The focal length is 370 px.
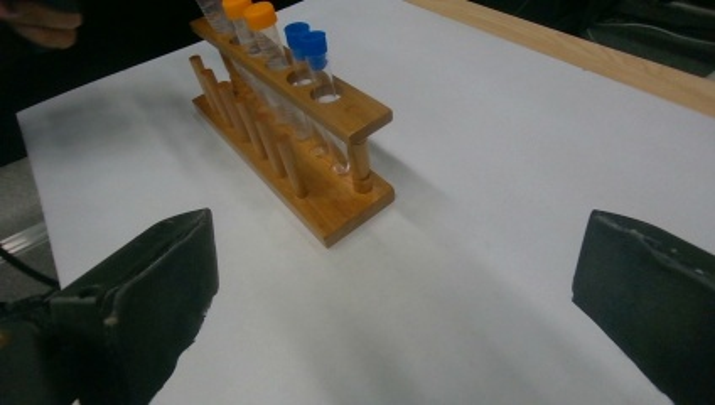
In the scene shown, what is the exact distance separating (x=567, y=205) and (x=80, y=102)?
52.6 cm

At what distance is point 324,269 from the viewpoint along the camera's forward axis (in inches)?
10.02

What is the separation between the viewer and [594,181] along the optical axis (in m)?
0.284

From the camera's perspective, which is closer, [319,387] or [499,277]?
[319,387]

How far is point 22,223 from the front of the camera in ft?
3.706

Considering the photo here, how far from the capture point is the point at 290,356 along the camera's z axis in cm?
21.8

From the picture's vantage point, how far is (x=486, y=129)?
33.5 centimetres

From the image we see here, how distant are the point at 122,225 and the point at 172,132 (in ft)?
0.390

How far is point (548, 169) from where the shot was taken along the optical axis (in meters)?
0.296

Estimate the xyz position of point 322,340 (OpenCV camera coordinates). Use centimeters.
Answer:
(-2.1, 8.4, 22.3)

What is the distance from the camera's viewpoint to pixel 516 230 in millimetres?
261

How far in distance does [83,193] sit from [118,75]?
0.703 feet

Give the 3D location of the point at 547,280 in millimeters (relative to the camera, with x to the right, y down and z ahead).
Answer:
(122, 51, 234)

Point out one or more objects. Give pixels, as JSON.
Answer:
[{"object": "rack", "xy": [295, 127]}]

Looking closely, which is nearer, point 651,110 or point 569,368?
point 569,368

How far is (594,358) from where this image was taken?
0.662 ft

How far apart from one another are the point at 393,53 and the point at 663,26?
179.4 cm

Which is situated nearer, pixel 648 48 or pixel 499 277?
pixel 499 277
